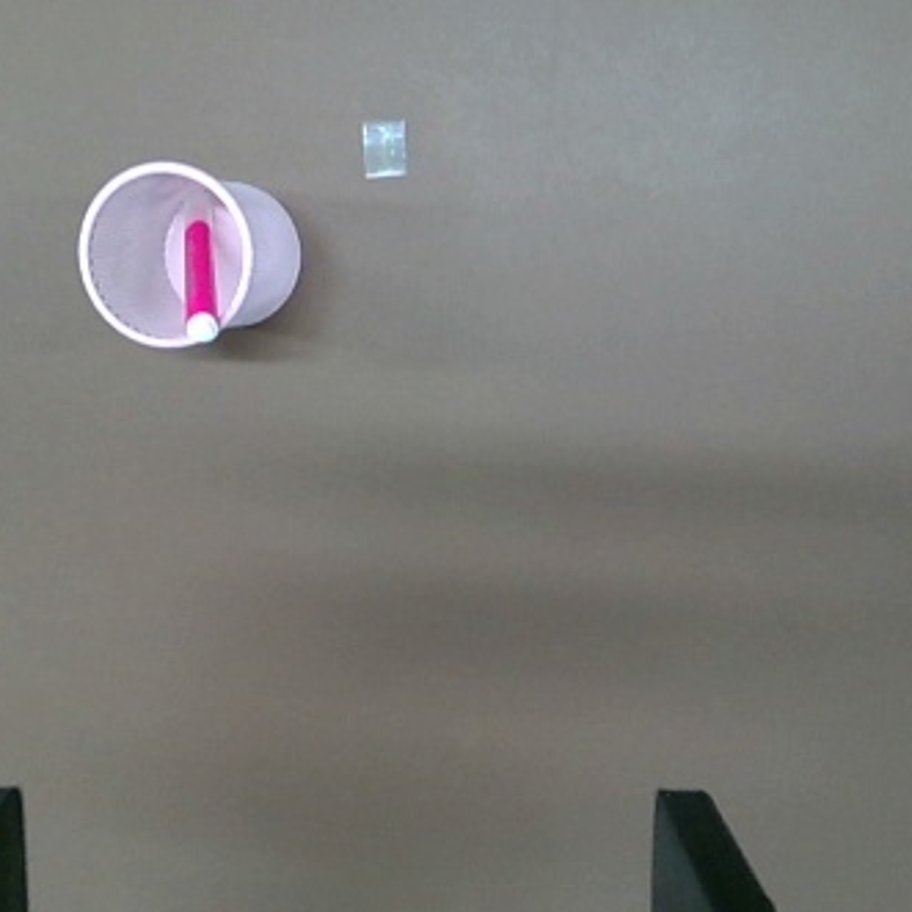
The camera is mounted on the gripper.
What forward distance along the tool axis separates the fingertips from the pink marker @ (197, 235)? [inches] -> About 16.3 inches.
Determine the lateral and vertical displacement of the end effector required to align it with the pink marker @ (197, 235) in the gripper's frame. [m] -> Left: 0.104 metres and up: 0.120 metres.
